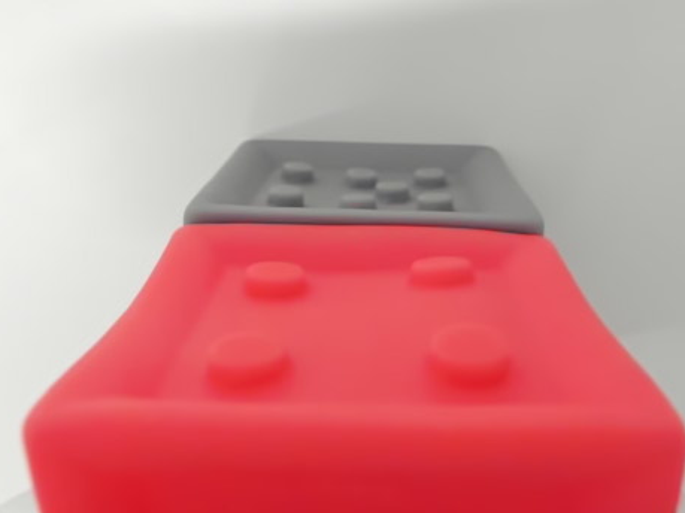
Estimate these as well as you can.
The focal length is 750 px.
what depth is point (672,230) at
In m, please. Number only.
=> 0.164
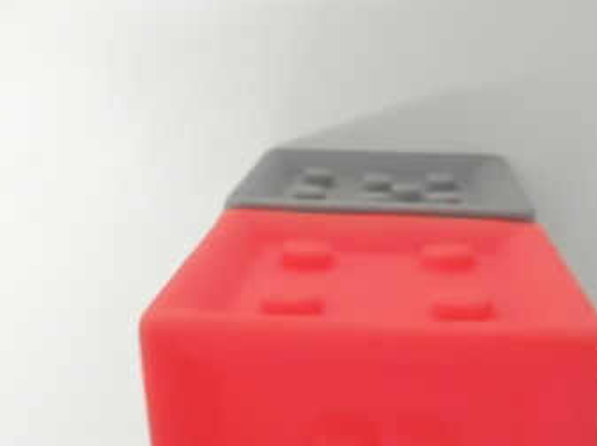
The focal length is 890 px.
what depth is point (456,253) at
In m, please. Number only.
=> 0.130
